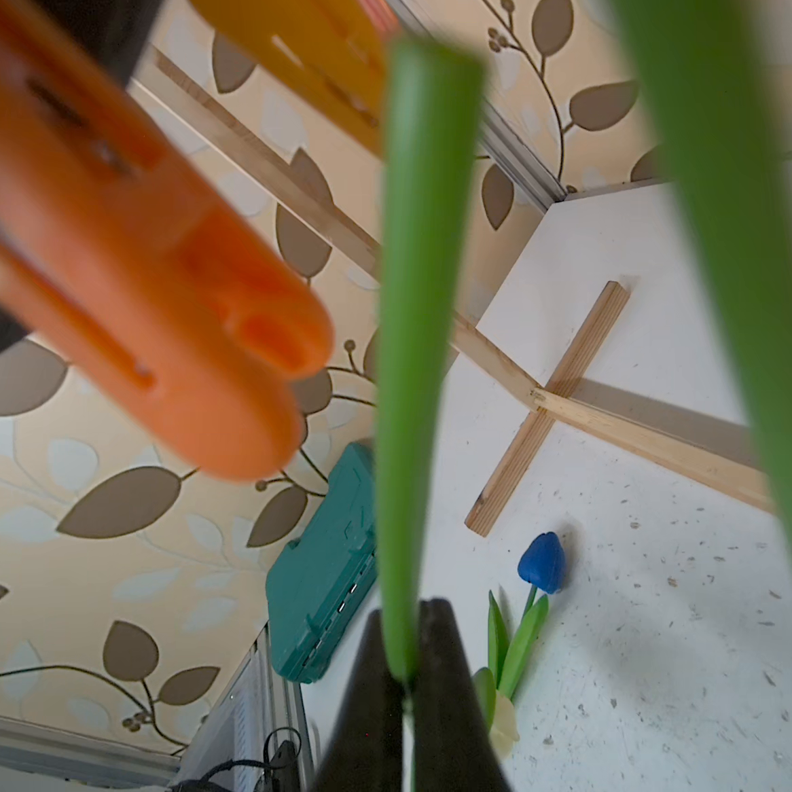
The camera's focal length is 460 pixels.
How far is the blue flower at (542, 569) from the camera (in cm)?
33.4
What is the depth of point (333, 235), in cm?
34.8
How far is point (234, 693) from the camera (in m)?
0.70
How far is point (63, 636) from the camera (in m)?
0.63
